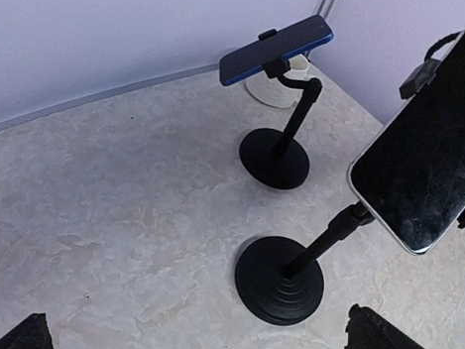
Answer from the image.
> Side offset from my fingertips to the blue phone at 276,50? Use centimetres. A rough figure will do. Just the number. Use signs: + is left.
-10
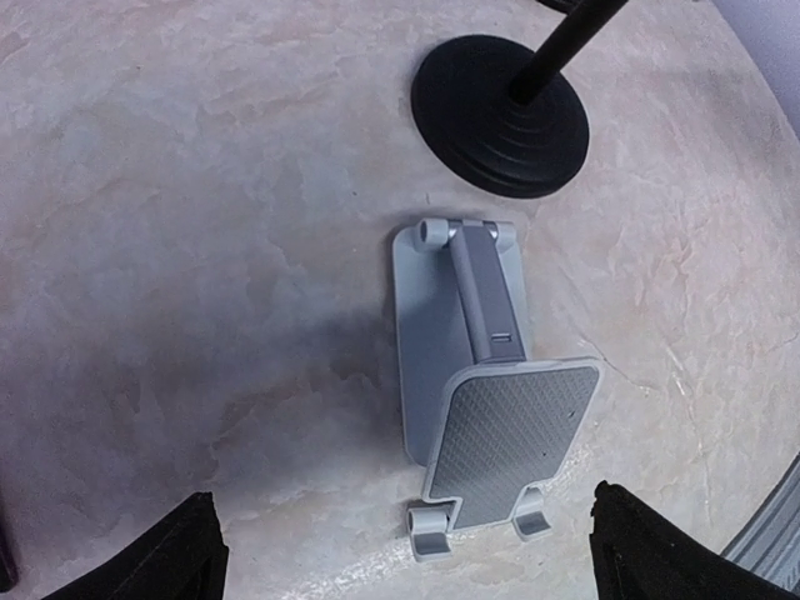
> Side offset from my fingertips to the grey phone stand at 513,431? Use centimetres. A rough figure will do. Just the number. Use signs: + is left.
-4
